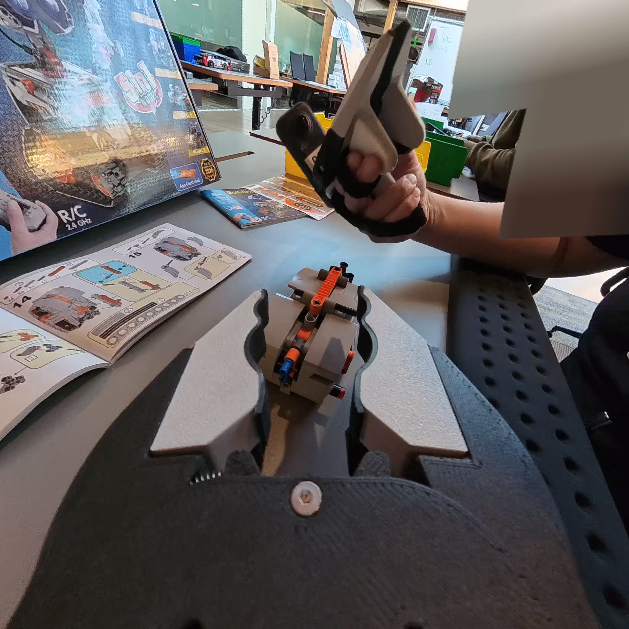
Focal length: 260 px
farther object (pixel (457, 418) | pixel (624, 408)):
Pixel (624, 408)
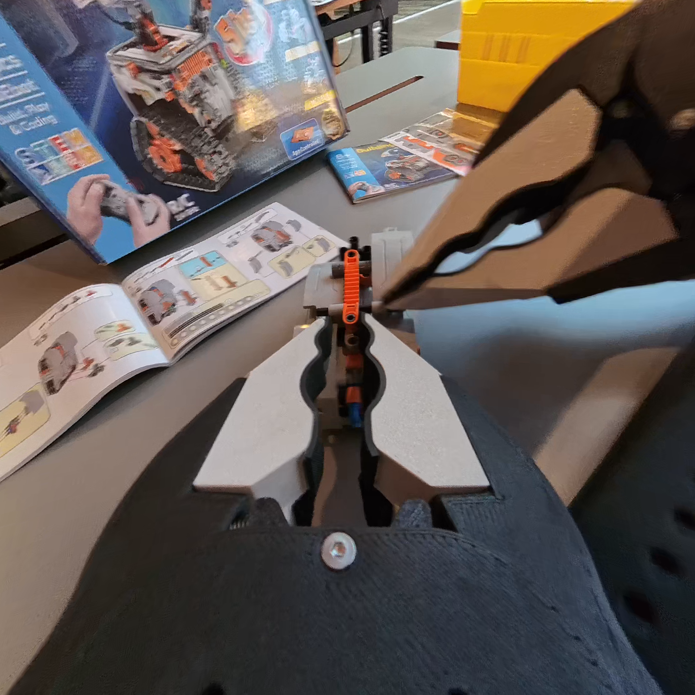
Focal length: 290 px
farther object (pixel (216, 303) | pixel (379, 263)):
Pixel (216, 303)
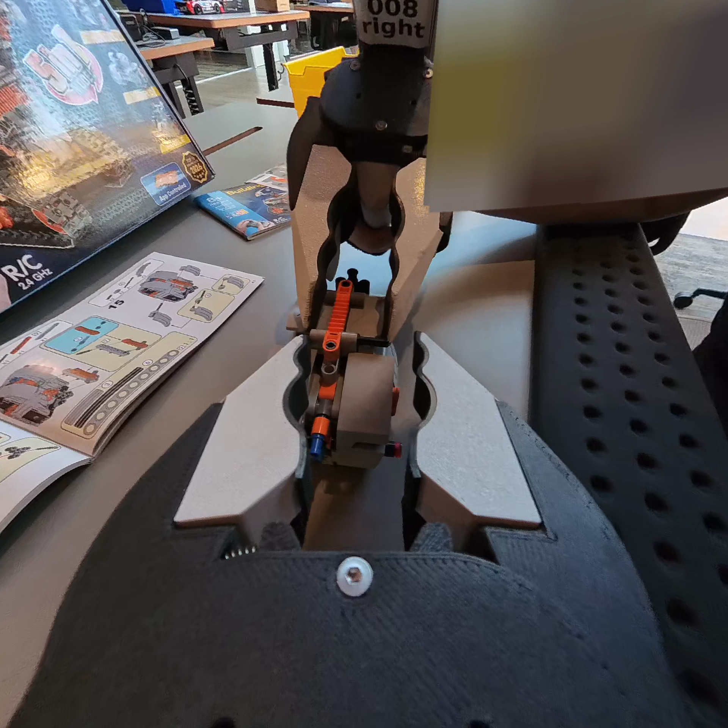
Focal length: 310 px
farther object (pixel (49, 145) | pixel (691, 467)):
Pixel (49, 145)
